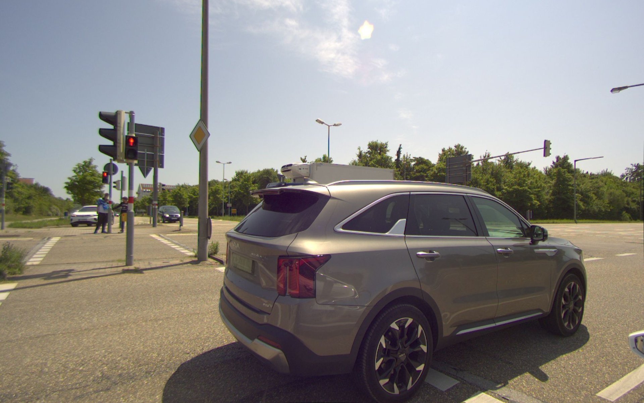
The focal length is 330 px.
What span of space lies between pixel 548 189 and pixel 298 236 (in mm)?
63522

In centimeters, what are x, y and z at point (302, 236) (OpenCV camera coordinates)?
(-15, 21, 224)

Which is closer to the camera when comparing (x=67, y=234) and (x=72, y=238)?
(x=72, y=238)

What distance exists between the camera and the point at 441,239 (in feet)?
9.28

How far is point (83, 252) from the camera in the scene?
9.32m

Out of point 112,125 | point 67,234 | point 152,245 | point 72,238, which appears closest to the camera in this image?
point 112,125

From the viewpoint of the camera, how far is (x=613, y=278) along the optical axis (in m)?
7.12

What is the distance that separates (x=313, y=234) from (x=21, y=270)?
7.63 m

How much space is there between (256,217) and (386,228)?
2236 mm

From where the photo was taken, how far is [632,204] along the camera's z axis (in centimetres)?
6704

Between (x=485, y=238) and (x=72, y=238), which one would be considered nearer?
(x=485, y=238)

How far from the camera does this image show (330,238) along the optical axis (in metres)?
2.30

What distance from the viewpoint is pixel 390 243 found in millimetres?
2592

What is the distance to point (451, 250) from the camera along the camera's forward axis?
9.03 feet

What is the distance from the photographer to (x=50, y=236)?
13.2 metres

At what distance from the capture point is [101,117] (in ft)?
25.3

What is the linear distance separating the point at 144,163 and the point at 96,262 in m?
16.7

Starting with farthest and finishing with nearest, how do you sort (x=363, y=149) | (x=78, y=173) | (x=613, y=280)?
1. (x=363, y=149)
2. (x=78, y=173)
3. (x=613, y=280)

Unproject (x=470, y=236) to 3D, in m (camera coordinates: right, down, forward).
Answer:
(1.42, 0.30, 3.22)

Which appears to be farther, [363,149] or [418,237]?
[363,149]

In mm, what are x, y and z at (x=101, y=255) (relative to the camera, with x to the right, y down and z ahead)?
(-5981, 1312, 8848)

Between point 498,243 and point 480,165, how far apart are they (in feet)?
188

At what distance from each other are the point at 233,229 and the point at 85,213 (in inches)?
1112
